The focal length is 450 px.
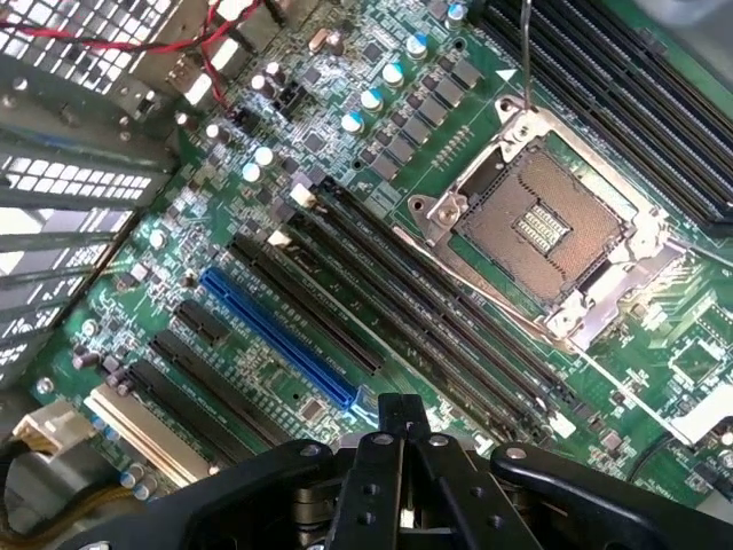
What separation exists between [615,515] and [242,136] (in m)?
0.194

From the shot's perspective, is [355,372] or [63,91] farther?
[355,372]

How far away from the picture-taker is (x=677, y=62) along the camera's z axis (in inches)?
7.20

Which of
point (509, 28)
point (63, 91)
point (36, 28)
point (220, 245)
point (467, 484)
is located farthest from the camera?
point (220, 245)

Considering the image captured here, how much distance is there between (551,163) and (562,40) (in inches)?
1.97

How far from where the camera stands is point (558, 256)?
197 millimetres

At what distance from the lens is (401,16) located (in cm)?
19.3

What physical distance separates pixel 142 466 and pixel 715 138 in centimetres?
30.8

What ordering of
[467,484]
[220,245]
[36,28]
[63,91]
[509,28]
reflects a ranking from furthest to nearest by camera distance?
[220,245] > [509,28] > [63,91] > [36,28] > [467,484]

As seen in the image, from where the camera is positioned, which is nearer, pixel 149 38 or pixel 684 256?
pixel 149 38

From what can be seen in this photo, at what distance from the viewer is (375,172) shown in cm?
20.2

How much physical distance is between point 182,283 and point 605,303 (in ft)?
0.625

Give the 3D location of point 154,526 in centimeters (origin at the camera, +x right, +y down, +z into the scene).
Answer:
(-3.6, 4.2, 7.6)

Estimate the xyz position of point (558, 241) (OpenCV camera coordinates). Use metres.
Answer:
(0.084, -0.017, 0.197)

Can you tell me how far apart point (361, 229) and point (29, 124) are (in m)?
0.124

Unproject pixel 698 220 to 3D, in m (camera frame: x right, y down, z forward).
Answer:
(0.140, -0.025, 0.188)

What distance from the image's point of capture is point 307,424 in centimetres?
22.1

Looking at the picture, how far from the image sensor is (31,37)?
0.425ft

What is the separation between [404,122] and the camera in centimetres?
19.7

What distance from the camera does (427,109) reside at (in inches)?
7.49

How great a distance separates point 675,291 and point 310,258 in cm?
16.0

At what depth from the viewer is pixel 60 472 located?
22.1cm
